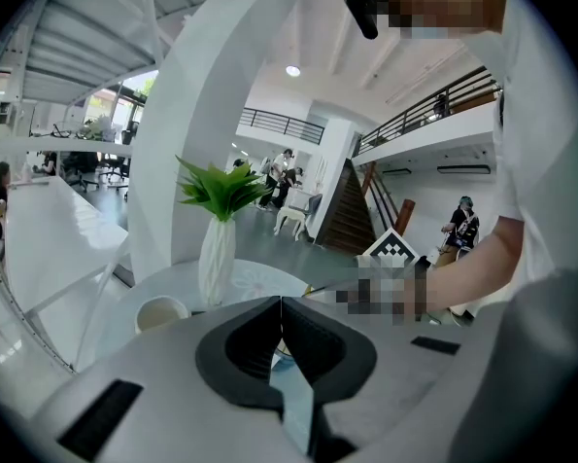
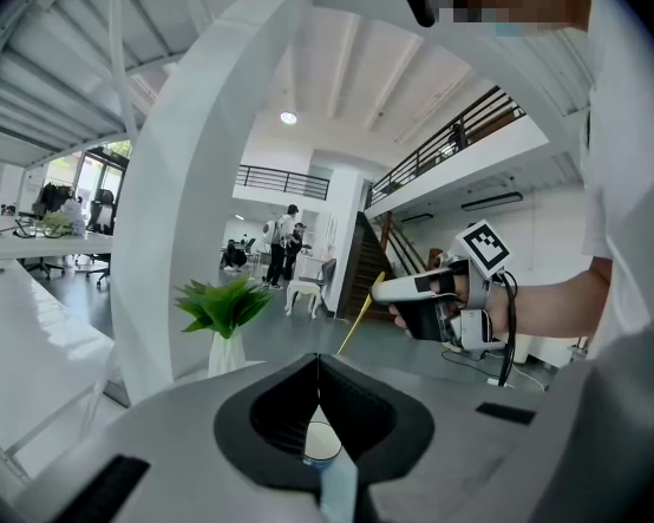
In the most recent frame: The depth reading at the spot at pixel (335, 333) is 1.93 m.
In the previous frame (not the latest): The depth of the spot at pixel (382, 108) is 3.97 m.
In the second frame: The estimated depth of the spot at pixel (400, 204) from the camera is 3.80 m.
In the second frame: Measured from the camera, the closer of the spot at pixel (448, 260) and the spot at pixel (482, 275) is the spot at pixel (482, 275).
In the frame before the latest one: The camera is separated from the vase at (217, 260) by 0.26 m.
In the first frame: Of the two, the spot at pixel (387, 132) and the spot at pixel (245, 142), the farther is the spot at pixel (245, 142).
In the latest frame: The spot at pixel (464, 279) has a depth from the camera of 0.19 m.
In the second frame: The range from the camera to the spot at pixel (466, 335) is 0.17 m.
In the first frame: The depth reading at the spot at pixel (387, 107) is 3.92 m.
